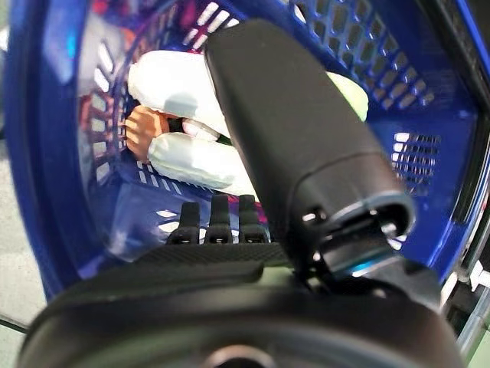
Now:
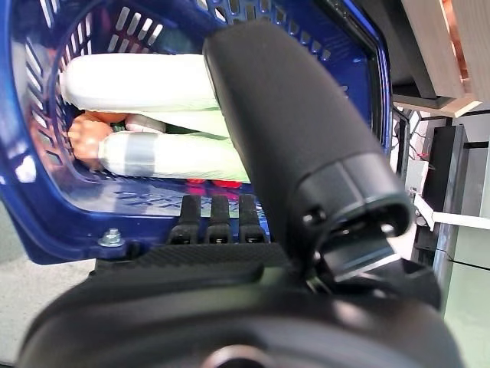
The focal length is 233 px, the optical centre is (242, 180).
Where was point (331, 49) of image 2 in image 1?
[438, 93]
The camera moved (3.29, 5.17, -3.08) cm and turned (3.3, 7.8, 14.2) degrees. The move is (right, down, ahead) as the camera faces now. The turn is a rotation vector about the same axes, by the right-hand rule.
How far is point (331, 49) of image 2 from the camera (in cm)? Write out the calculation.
In image 1: (438, 93)
Lens distortion: small
Corrected for the turn = (438, 93) rotated by (-3.3, -7.8, -14.2) degrees = (364, 78)
Shift in x = 364 - 331 = 33 px
Pixels from centre = 364 - 242 = 122 px
Depth = (focal length * move right - pixels from centre * move ahead) / shift = (233 * 3.29 - 122 * (-3.08)) / 33 = (766.57 - (-375.76)) / 33 = 1142.33 / 33 = 34.6 cm
